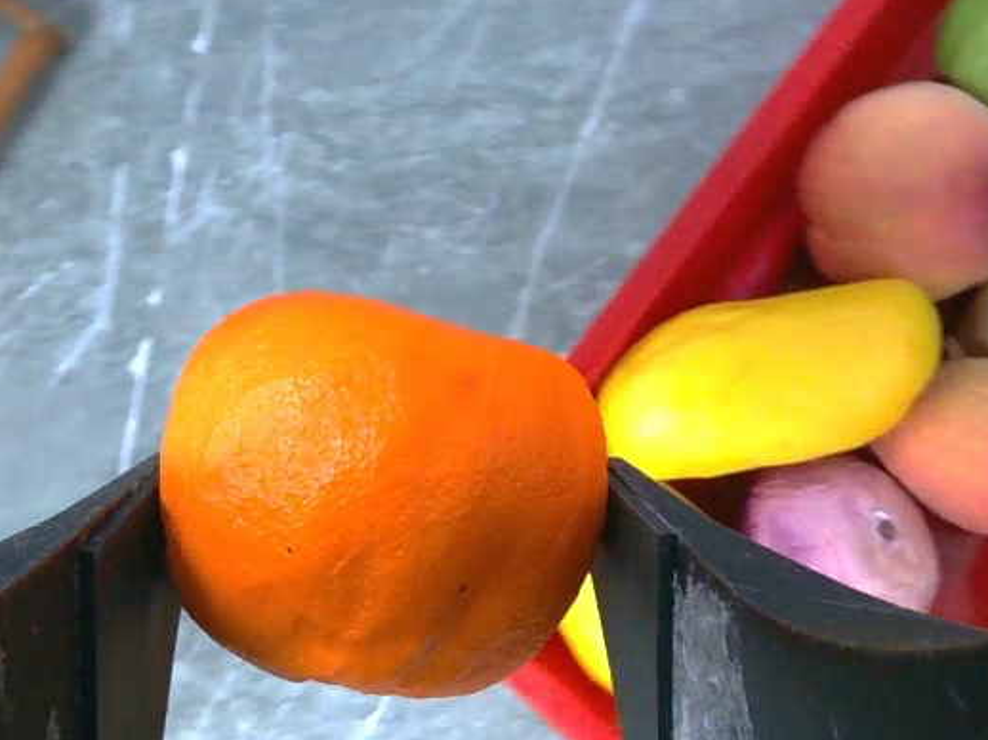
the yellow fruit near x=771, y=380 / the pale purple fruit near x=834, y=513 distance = 2.0 inches
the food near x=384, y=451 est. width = 2.6 inches
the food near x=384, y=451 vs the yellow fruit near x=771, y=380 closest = the food
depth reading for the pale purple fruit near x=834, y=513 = 11.2 inches
